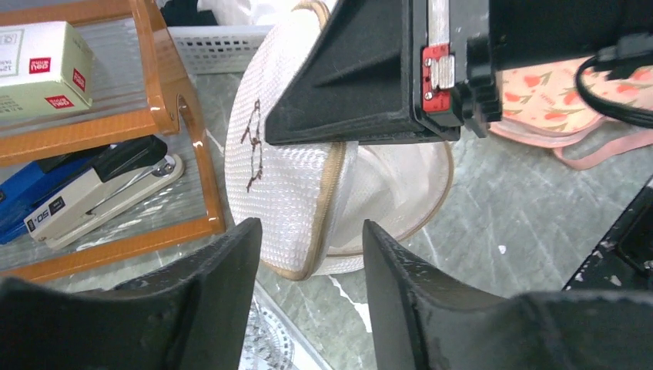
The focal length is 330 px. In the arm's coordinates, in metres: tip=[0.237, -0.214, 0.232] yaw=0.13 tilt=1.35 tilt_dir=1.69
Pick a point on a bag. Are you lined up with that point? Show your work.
Bag: at (311, 186)
Going straight down, the gripper lands at: (311, 226)
Offset right in the picture ≈ -0.001 m
Offset up in the picture ≈ 0.016 m
Picture right, in the arm's axes = (cos(yaw), sin(yaw)) = (cos(0.13), sin(0.13)) = (0.992, 0.130)
Picture up, in the arm's axes = (-sin(yaw), cos(yaw)) = (-0.130, 0.992)
Move = offset right · picture right + offset up · picture up = -0.001 · (0.992, 0.130) + 0.016 · (-0.130, 0.992) = (-0.003, 0.016) m
Target = tip + move = (0.237, -0.214) + (-0.003, 0.016) = (0.234, -0.198) m
Length of the move = √((-0.003)² + 0.016²) = 0.016 m
Lined up (within 0.02 m)? 0.016 < 0.02, so yes
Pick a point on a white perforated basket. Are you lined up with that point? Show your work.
White perforated basket: at (219, 48)
Going straight down, the gripper lands at: (311, 226)
Offset right in the picture ≈ -0.113 m
Offset up in the picture ≈ 0.266 m
Picture right, in the arm's axes = (cos(yaw), sin(yaw)) = (cos(0.13), sin(0.13)) = (0.992, 0.130)
Picture up, in the arm's axes = (-sin(yaw), cos(yaw)) = (-0.130, 0.992)
Move = offset right · picture right + offset up · picture up = -0.113 · (0.992, 0.130) + 0.266 · (-0.130, 0.992) = (-0.147, 0.249) m
Target = tip + move = (0.237, -0.214) + (-0.147, 0.249) = (0.090, 0.035) m
Length of the move = √((-0.147)² + 0.249²) = 0.289 m
Lined up (within 0.02 m)? 0.289 ≥ 0.02, so no
